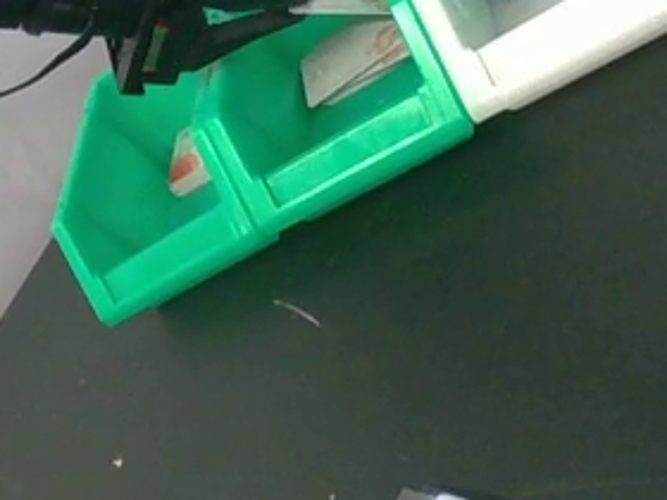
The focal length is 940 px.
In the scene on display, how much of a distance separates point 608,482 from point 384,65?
0.293 meters

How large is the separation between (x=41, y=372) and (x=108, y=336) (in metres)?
0.067

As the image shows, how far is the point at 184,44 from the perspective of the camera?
0.467 metres

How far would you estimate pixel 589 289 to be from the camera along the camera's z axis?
1.216ft

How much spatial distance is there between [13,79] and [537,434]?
1.876 feet

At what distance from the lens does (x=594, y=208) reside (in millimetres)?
394

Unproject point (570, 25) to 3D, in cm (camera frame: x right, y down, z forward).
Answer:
(9.8, -9.3, 41.1)

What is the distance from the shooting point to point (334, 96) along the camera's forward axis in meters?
0.553

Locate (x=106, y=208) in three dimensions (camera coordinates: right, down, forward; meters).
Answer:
(-0.139, -0.025, 0.560)

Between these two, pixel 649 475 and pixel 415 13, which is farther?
pixel 415 13

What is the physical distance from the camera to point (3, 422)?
0.597m

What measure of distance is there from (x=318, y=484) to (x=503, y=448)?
8.6 centimetres

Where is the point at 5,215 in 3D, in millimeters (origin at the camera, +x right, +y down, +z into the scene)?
(-274, -29, 760)

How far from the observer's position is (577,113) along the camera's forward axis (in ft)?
1.424

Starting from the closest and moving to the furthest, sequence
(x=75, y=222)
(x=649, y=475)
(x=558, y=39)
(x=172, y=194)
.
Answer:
(x=649, y=475) < (x=558, y=39) < (x=75, y=222) < (x=172, y=194)

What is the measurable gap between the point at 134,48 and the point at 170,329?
0.164m

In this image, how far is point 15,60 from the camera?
0.754 meters

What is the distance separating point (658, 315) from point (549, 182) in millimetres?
94

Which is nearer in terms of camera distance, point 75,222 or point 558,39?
point 558,39

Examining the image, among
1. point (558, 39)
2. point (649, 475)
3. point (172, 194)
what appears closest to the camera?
point (649, 475)

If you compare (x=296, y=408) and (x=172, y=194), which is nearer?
(x=296, y=408)

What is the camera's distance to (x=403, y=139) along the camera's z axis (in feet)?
1.462

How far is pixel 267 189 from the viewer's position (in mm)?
473
